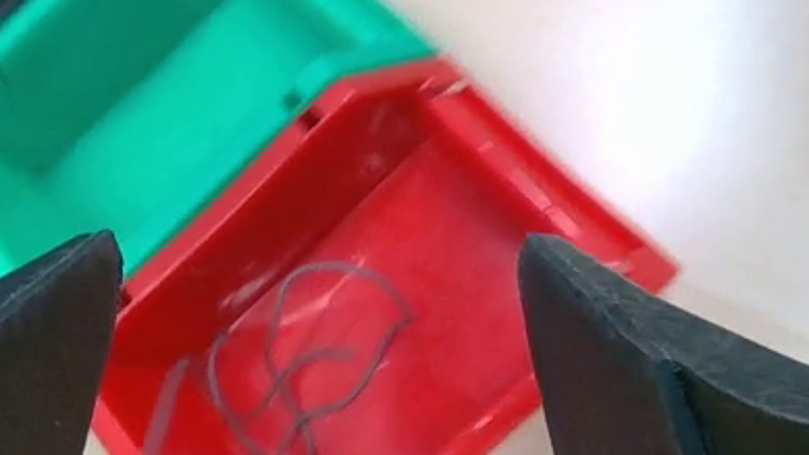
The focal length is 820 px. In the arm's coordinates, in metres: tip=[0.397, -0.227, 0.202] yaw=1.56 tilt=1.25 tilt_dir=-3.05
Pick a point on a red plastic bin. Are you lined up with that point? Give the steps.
Red plastic bin: at (400, 177)
Going straight down, the gripper lands at: (470, 355)
Offset right in the image ~ -0.025 m
Offset up in the image ~ 0.073 m
Image right, in the arm's axes = (cos(yaw), sin(yaw)) = (cos(1.56), sin(1.56)) = (0.011, 1.000)
Image up, in the arm's axes = (-sin(yaw), cos(yaw)) = (-1.000, 0.011)
Move = offset right * image right + offset up * image up = -0.025 * (0.011, 1.000) + 0.073 * (-1.000, 0.011) = (-0.073, -0.024) m
New position = tip + move = (0.397, -0.227) + (-0.073, -0.024) = (0.324, -0.251) m
Distance to move = sqrt((-0.073)**2 + (-0.024)**2) = 0.077 m
Lined up (within 0.02 m)? 0.077 >= 0.02, so no
